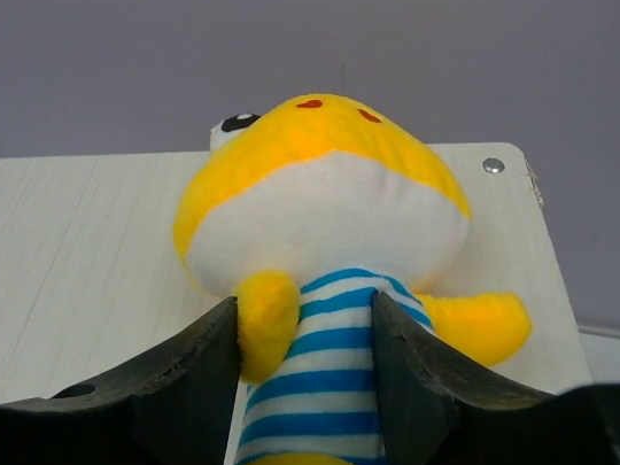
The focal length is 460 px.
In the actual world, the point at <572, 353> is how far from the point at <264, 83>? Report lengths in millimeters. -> 294 millimeters.
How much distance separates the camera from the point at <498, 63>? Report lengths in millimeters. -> 309 millimeters.
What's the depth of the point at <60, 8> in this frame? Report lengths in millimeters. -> 367 millimeters.
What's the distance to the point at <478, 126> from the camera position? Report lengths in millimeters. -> 355 millimeters.
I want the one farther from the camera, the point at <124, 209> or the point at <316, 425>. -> The point at <124, 209>.
